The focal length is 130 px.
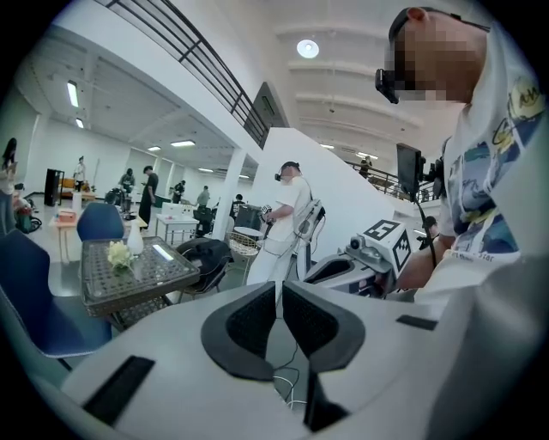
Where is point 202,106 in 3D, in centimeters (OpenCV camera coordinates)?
(-120.2, -184.2, 154.8)

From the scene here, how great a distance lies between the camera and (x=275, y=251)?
1296 millimetres

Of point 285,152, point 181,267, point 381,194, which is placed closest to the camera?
point 181,267

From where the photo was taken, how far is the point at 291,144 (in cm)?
347.4

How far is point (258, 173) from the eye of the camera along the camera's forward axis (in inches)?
147.09

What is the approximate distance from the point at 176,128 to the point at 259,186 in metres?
2.897

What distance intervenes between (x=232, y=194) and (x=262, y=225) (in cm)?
110.5

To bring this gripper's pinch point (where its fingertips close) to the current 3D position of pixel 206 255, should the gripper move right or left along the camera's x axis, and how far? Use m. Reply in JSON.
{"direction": "left", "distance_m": 0.652}

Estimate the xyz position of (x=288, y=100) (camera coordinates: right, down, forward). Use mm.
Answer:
(498, -4496, 3928)

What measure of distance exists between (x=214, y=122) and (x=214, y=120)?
0.104ft

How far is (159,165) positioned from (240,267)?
21.917 ft

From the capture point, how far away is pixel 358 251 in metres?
0.200

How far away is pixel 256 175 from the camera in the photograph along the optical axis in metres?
3.755

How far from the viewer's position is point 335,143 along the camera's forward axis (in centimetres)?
617.5

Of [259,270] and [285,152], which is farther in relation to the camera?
[285,152]

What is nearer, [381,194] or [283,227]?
[283,227]

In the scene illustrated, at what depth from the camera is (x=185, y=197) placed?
5.854 meters

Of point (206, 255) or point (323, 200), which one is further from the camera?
point (323, 200)

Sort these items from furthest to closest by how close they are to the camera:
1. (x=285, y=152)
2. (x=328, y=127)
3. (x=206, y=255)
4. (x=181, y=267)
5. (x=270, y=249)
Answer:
(x=328, y=127) > (x=285, y=152) > (x=270, y=249) > (x=206, y=255) > (x=181, y=267)

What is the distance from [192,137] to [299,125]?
496.1cm

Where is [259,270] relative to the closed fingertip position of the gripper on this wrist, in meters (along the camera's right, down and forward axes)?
(-0.182, 0.503, 1.227)

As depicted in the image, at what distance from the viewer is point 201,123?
230.7 cm

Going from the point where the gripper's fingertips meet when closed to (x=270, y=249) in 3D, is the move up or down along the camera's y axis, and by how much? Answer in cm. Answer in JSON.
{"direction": "down", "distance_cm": 26.4}

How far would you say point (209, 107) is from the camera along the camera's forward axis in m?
1.681

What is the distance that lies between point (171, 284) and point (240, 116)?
3.493 meters

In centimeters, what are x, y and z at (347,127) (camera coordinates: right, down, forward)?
(335.4, -423.6, 483.2)

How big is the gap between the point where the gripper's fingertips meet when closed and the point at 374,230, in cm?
20.3
